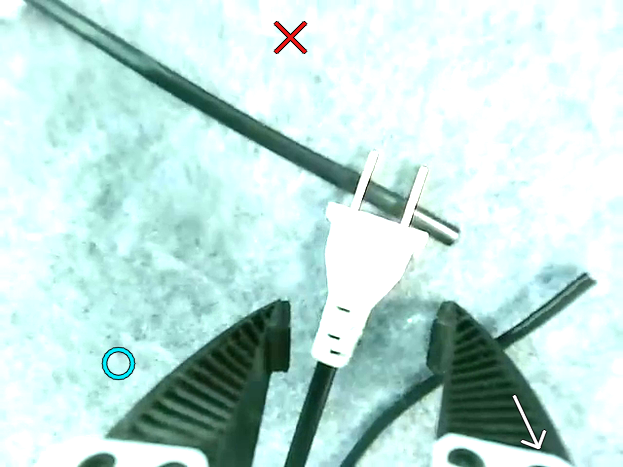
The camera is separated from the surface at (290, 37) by 12.2 cm.
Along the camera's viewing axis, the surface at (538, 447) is 7.9 cm out.
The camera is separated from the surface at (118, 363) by 16.7 cm.
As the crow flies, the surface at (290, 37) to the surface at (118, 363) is 13.2 cm.
